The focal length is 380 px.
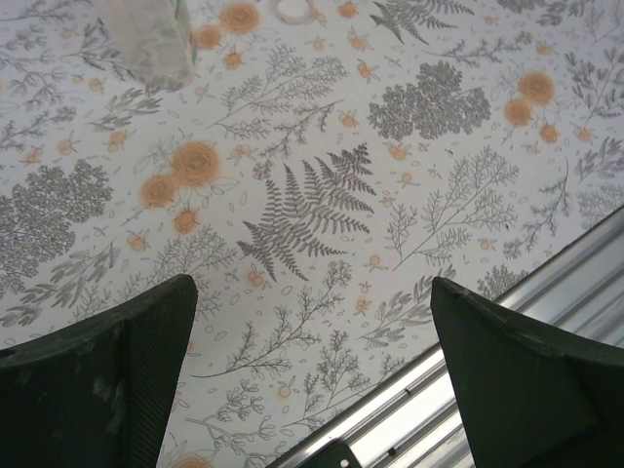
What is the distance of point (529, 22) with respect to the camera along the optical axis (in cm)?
42.9

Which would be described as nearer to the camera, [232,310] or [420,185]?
[232,310]

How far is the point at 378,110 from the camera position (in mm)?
385

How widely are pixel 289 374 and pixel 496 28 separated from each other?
16.87 inches

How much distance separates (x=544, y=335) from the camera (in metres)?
0.086

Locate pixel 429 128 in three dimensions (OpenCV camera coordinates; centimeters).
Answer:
(12.2, -10.8, 38.4)

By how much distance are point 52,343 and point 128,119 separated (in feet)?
1.092

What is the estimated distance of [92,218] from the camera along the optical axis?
13.22 inches

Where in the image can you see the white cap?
(292,10)

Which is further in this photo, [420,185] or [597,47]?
[597,47]

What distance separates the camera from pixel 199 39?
39.1 cm

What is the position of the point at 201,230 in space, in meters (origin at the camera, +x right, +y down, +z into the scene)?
(-0.095, -0.004, 0.340)

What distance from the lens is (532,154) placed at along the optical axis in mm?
386

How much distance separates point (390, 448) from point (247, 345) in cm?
14.3

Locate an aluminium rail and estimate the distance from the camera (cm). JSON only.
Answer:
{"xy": [547, 292], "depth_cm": 35.1}

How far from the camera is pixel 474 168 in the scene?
1.237ft

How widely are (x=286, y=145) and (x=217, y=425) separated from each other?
0.826 ft

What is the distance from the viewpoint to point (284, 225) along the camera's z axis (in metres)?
0.347

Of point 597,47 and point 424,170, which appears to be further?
point 597,47
